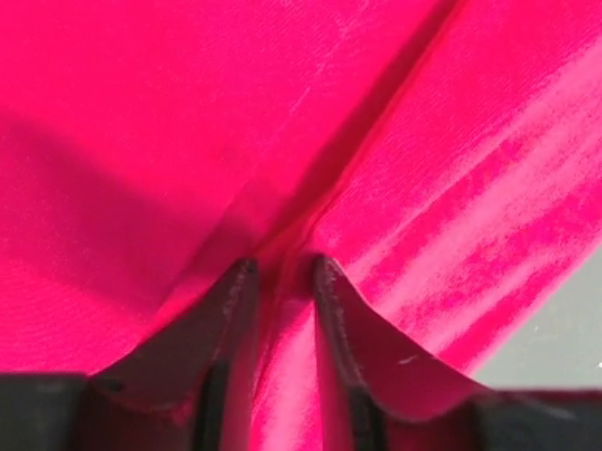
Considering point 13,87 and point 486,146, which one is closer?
point 13,87

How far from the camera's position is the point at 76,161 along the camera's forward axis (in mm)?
121

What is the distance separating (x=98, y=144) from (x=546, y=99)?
105 millimetres

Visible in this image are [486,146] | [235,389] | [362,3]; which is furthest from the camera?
[486,146]

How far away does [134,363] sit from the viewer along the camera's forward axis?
84 mm

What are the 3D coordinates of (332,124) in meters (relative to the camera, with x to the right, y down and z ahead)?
(0.007, -0.022, 0.134)

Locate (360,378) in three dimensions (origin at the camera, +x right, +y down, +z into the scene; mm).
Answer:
(8, 19, 78)

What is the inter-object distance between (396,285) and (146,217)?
71 mm

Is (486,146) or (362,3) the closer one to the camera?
(362,3)

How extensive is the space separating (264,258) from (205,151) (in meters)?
0.03

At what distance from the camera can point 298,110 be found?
130 millimetres

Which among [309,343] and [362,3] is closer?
[362,3]

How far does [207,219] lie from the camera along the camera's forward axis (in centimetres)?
13.8

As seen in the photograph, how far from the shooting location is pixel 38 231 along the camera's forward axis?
126mm

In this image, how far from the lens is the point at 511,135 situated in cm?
14.9

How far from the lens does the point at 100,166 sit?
12.3cm

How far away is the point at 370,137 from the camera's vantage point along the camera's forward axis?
0.14m

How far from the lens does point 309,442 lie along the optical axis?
18.4 cm

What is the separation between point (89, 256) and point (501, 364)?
14.3cm

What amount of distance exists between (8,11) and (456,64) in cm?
9.2

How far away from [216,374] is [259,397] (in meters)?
0.09

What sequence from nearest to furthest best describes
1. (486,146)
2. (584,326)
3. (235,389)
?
(235,389)
(486,146)
(584,326)

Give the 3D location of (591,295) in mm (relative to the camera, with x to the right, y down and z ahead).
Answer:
(96, 23, 204)
